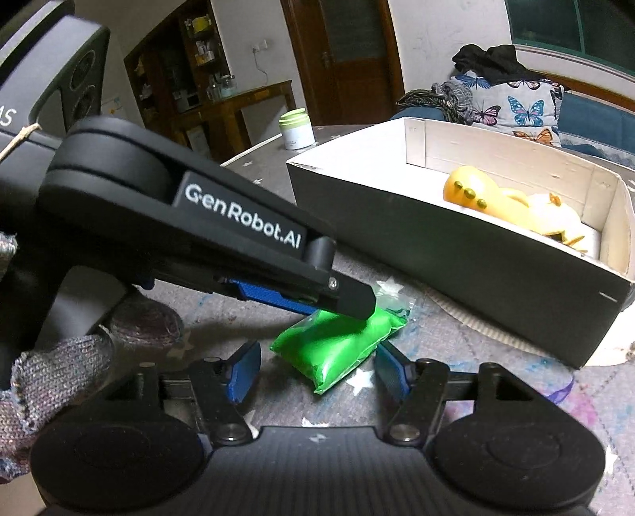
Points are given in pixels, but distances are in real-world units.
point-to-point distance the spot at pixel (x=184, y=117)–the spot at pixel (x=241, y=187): 2695 mm
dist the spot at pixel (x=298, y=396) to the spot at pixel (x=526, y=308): 143 mm
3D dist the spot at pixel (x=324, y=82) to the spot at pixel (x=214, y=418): 2644 mm
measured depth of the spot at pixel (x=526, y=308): 139 mm
